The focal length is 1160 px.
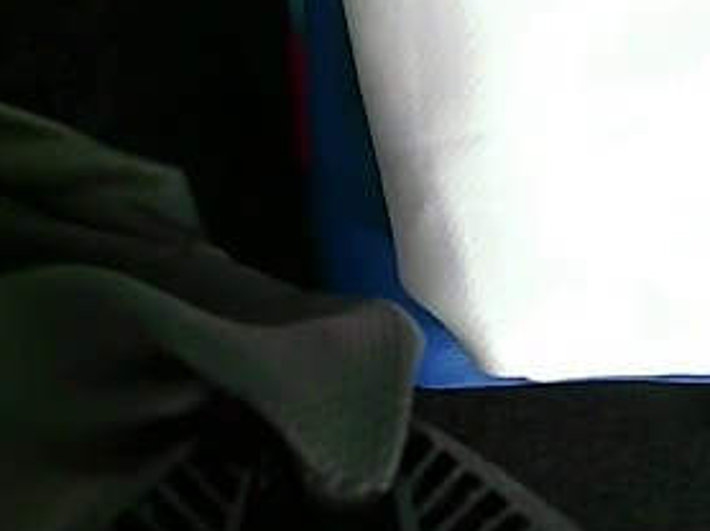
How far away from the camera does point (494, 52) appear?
8.03 inches

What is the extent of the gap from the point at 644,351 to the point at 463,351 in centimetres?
3.3

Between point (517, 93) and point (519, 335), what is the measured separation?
43mm

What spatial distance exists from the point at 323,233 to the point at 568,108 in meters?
0.056

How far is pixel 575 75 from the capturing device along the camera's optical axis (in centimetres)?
20.6

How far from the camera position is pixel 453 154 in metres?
0.201

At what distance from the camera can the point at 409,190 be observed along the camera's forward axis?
0.660 feet

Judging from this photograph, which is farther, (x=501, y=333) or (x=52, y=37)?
(x=52, y=37)

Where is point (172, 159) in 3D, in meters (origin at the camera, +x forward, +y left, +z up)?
(0.262, 0.041, 0.024)

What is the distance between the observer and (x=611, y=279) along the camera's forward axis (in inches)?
8.03

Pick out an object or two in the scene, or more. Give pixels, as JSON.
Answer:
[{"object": "dark shirt", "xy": [317, 373]}]

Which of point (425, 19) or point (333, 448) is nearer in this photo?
point (333, 448)

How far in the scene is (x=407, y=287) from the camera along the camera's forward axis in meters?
0.203

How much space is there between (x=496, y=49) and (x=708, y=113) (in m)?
0.042

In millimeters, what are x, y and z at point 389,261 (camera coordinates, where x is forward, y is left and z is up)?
(213, -6, 1)

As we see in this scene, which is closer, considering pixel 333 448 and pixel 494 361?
pixel 333 448

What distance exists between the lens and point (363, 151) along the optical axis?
0.708 feet

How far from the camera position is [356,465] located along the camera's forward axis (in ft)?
0.387
